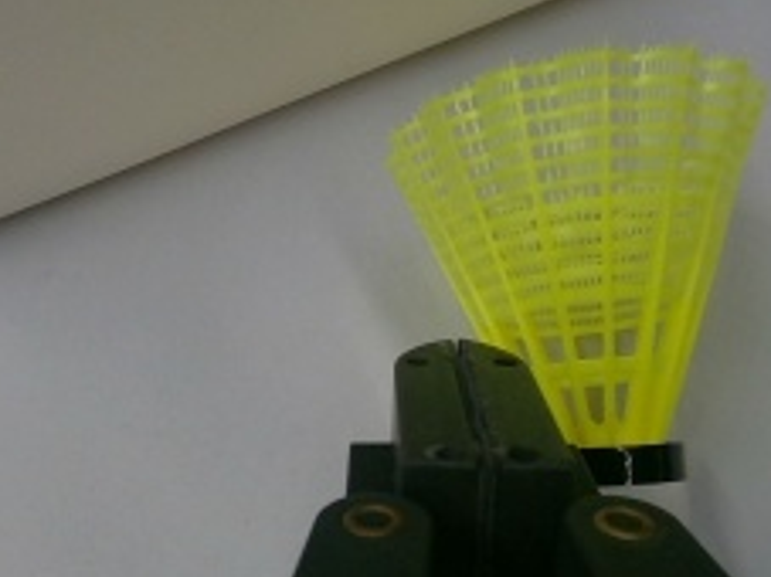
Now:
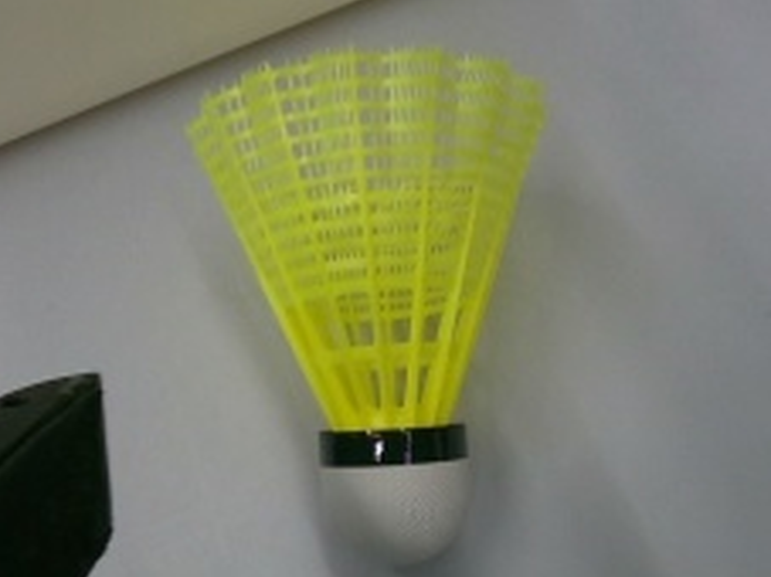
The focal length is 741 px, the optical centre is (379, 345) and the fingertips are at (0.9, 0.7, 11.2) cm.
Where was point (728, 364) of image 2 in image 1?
out of view
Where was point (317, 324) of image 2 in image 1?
[534, 336]
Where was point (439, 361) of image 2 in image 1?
[663, 375]
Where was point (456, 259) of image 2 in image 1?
[690, 266]
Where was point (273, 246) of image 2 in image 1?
[495, 253]
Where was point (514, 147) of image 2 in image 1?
[736, 151]
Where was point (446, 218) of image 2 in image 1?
[685, 223]
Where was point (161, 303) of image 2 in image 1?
[327, 323]
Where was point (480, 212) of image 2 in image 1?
[713, 217]
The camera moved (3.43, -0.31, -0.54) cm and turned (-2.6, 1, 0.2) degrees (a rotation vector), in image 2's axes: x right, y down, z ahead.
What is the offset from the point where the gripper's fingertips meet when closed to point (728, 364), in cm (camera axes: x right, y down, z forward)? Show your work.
Same point in image 1: out of view, so can't triangulate
Estimated depth ~ 14.8 cm
Right of the camera = (x - centre x) * depth / focal length = (728 - 379) * 14.8 / 741 = 7.0 cm
Down from the camera = (y - centre y) * depth / focal length = (364 - 345) * 14.8 / 741 = 0.4 cm
From the fingertips = (right, down, depth) - fingertips = (7.0, 0.4, 14.8) - (0.9, 0.7, 11.2) = (6.1, -0.3, 3.6) cm
Is that point where the fingertips would close? no
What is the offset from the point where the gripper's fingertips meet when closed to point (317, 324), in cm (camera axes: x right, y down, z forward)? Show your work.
Same point in image 1: (534, 336)
Lens distortion: small
Without the rotation = (534, 336) rotated by (2.6, -1, -0.2) degrees = (521, 302)
Shift in x = 521 - 317 = 204 px
Pixels from centre = 521 - 379 = 142 px
Depth = (focal length * move right - pixels from centre * move ahead) / shift = (741 * 3.43 - 142 * (-0.54)) / 204 = (2541.63 - (-76.68)) / 204 = 2618.31 / 204 = 12.8 cm
Right of the camera = (x - centre x) * depth / focal length = (317 - 379) * 12.8 / 741 = -1.1 cm
Down from the camera = (y - centre y) * depth / focal length = (324 - 345) * 12.8 / 741 = -0.4 cm
From the fingertips = (right, down, depth) - fingertips = (-1.1, -0.4, 12.8) - (0.9, 0.7, 11.2) = (-2.0, -1.1, 1.6) cm
Is that point where the fingertips would close? no
